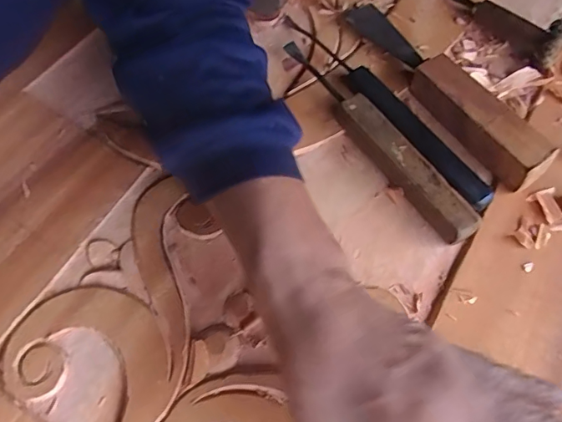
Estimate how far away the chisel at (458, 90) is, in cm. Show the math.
Edge pixels: (360, 5), (539, 176)
Physical span ≈ 20.7 cm
Span in the image = √((539 - 360)² + (176 - 5)²) = 248 px
Focal length ≈ 480 px
Distance from the camera = focal length · physical span / span in the image = 480 · 20.7 / 248 = 40.1 cm
